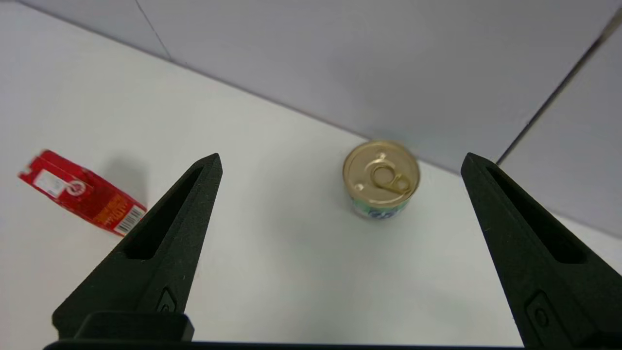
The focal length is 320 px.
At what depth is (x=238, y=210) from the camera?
313 mm

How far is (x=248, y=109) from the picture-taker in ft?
1.217

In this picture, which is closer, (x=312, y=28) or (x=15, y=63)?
(x=312, y=28)

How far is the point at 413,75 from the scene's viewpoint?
23.4 centimetres

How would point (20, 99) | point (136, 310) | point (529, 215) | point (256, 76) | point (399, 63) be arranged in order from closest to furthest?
point (136, 310), point (529, 215), point (399, 63), point (256, 76), point (20, 99)

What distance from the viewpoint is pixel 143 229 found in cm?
8.1

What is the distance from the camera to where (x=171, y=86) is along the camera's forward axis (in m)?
0.393

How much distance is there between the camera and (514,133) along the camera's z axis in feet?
0.761

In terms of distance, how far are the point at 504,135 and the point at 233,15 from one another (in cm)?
24.8

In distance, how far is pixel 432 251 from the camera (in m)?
0.276

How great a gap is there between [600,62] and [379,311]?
216 mm

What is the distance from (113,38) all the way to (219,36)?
0.244 meters

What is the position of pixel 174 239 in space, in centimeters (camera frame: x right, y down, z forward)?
(-3.5, 1.6, 7.9)

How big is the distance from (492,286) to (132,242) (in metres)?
0.274

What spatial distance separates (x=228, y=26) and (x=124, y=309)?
29.5cm

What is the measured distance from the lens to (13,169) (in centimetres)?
35.6

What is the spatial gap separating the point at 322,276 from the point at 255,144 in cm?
16.0

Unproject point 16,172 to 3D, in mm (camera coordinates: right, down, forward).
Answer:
(-337, -5, 355)

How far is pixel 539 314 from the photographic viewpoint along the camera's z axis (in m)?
0.074

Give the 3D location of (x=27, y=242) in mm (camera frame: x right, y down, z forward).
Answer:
(-290, 67, 317)

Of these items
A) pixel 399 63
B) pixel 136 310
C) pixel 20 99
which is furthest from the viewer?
pixel 20 99

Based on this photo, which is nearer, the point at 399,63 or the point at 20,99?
the point at 399,63

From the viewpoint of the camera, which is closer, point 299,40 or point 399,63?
point 399,63
